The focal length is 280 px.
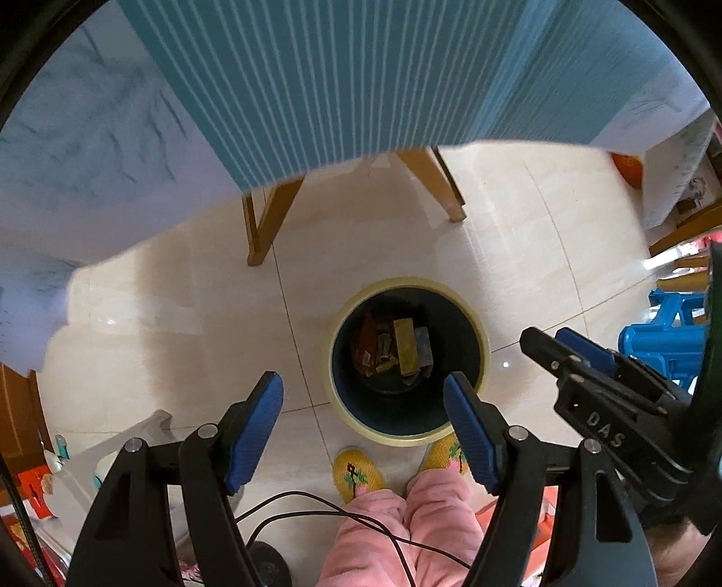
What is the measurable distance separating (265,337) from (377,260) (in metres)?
0.31

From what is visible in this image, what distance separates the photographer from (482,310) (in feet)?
2.02

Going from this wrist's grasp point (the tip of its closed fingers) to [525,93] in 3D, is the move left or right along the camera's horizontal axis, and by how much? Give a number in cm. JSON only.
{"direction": "right", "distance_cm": 7.4}

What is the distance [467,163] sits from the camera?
666 mm

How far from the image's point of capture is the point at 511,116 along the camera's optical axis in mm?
97

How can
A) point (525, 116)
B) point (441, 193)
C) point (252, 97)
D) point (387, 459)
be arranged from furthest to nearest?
point (387, 459) → point (441, 193) → point (525, 116) → point (252, 97)

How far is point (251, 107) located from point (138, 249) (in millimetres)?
890

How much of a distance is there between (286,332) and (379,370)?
9.10 inches

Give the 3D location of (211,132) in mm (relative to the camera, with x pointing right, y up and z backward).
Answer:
(-51, 60, -72)

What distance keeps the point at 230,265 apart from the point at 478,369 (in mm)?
597

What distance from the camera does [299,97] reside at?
7.1cm

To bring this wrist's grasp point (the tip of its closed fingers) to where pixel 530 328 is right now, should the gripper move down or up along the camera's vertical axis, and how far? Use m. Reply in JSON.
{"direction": "up", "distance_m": 0.020}

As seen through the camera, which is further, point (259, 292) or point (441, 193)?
point (259, 292)

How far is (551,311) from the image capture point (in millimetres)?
612

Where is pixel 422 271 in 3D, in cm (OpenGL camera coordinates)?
(14.5, 8.0, -62.9)

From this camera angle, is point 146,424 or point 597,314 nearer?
point 146,424

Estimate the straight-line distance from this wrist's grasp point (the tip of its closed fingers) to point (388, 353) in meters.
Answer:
0.43

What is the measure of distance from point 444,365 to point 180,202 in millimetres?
518

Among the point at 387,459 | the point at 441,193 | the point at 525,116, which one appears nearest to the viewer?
the point at 525,116

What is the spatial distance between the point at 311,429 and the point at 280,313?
27.9 centimetres

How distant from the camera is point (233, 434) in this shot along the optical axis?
7.5cm

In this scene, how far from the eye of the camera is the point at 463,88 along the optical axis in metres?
0.08

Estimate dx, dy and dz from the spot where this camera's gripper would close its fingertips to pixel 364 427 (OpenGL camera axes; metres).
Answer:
(0.007, -0.133, -0.228)

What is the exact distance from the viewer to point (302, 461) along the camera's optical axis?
1.904ft

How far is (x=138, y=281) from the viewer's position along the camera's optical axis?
641 millimetres

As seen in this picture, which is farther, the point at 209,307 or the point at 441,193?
the point at 209,307

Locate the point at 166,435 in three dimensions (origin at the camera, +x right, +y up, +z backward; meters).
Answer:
(-0.504, -0.339, -0.535)
